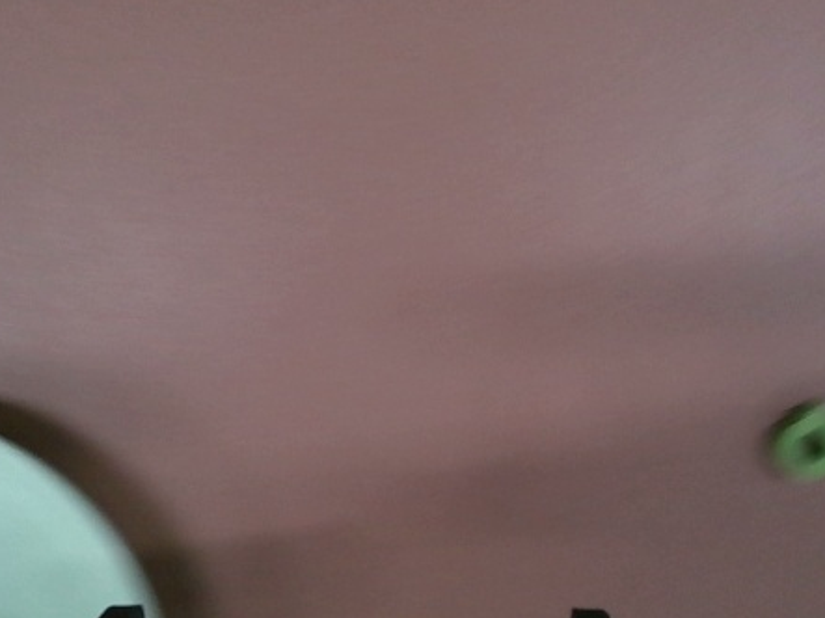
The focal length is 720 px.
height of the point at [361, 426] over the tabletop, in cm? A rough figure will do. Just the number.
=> 0
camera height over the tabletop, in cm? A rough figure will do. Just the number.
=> 26
